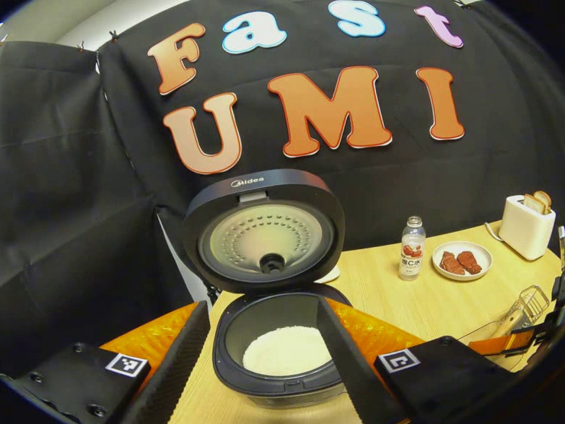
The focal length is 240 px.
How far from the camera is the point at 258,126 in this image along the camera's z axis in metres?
0.709

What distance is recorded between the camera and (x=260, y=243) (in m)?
0.349

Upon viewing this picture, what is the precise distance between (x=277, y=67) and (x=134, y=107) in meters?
0.631

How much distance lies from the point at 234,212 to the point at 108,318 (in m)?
0.726

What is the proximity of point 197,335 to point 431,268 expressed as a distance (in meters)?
0.698

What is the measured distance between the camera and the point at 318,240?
0.356m

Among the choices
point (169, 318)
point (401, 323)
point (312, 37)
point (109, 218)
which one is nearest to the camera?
point (169, 318)

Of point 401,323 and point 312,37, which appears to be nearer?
point 401,323

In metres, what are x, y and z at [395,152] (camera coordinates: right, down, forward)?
(0.364, -0.209, 0.647)

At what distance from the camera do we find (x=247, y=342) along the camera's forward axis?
1.223 feet

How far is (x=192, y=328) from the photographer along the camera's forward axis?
10.5 cm

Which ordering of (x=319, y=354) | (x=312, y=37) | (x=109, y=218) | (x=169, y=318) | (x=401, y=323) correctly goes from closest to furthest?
(x=169, y=318)
(x=319, y=354)
(x=401, y=323)
(x=312, y=37)
(x=109, y=218)

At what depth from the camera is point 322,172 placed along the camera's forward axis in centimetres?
73.1

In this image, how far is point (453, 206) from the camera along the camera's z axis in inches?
25.79

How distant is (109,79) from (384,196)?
1.299 meters

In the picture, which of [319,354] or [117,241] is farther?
[117,241]

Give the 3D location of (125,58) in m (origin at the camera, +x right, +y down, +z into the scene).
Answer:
(-0.700, -0.819, 0.647)

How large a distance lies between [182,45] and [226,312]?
1028mm

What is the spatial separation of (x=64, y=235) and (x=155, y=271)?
18.60 inches

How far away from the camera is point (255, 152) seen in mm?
748

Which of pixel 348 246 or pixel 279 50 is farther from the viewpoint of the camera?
pixel 348 246

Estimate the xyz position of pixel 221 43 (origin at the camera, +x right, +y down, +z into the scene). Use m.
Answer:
(-0.200, -0.696, 0.604)

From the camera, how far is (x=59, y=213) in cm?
45.1
